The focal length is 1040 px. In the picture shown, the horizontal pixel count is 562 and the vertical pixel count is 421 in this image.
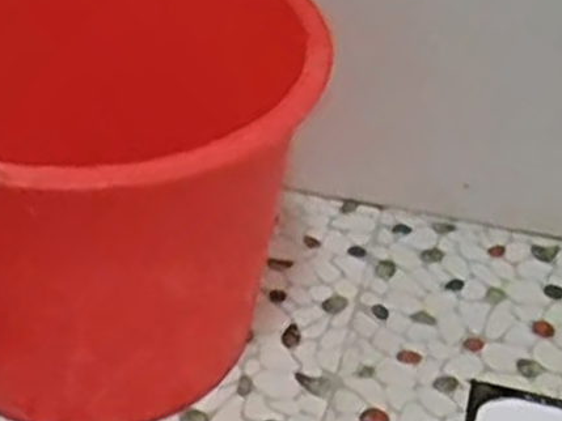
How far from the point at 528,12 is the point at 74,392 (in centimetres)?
43.2

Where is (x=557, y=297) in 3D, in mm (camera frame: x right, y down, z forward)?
(225, 71, 849)

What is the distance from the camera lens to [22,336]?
640 mm

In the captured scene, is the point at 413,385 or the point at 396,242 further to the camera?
the point at 396,242

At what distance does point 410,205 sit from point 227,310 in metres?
0.260

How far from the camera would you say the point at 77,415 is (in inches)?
27.67

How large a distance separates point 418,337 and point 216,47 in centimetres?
28.5

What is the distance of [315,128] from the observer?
890 mm

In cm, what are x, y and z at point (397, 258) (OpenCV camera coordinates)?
(9.8, 4.0, 87.5)

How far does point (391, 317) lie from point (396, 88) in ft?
0.616

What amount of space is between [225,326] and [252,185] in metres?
0.129

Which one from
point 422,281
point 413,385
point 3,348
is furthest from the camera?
point 422,281

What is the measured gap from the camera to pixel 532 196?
0.892m

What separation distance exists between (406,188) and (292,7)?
0.267m

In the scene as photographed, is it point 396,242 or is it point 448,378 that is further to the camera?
point 396,242

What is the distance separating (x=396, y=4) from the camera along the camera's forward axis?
807 millimetres

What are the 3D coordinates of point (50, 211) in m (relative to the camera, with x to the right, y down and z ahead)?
(-0.122, 0.000, 0.553)

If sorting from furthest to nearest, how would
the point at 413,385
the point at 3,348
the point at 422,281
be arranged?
the point at 422,281, the point at 413,385, the point at 3,348

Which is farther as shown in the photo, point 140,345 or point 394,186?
point 394,186

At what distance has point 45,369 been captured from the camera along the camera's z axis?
667mm

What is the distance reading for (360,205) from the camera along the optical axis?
3.023 ft

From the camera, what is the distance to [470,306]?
2.744ft

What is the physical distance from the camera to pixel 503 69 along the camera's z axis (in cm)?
82.4
